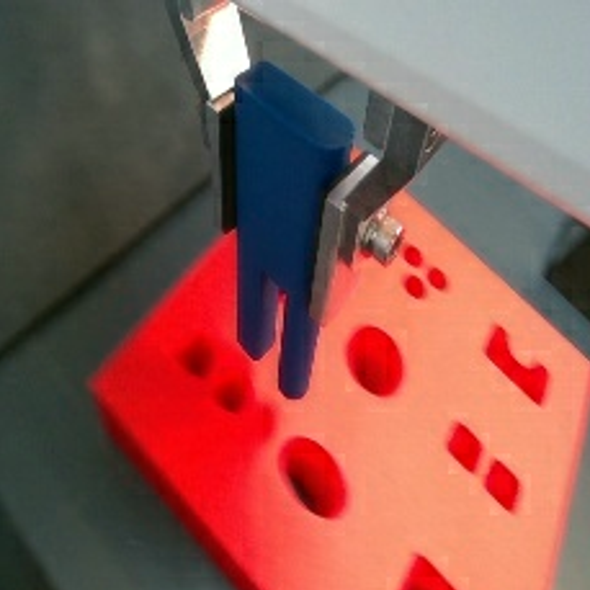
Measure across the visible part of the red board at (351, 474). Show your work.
Physical size ≈ 23.9 cm
Edges: (239, 587), (524, 302)
Apparent size = √((524 − 239)² + (587 − 302)²) = 403 px
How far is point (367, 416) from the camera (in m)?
0.23
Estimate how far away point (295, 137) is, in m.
0.11
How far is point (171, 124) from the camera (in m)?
0.30
